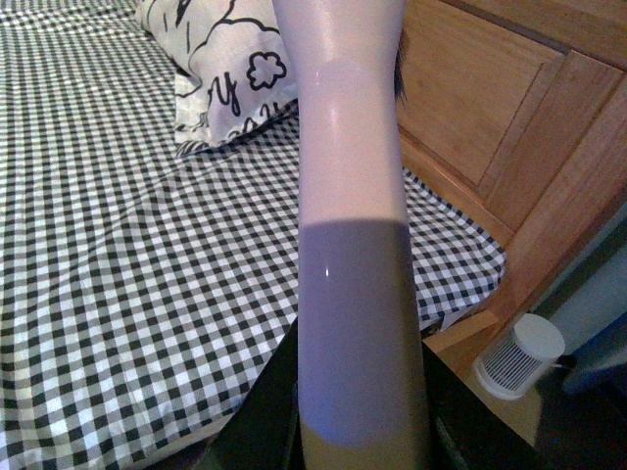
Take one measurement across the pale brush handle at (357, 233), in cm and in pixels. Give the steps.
Actual size ≈ 2.3 cm
Edge pixels: (298, 237), (409, 231)
Size in the image = √((409 − 298)² + (237 − 231)²) = 111 px
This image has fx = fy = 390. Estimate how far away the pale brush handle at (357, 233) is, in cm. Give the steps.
Distance from the camera = focal length × actual size / size in the image = 390 × 2.3 / 111 = 8.1 cm
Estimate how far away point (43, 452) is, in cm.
30.9
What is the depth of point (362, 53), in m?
0.091
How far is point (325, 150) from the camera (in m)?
0.084
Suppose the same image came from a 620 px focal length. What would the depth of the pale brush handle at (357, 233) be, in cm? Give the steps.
Distance from the camera = focal length × actual size / size in the image = 620 × 2.3 / 111 = 12.8 cm
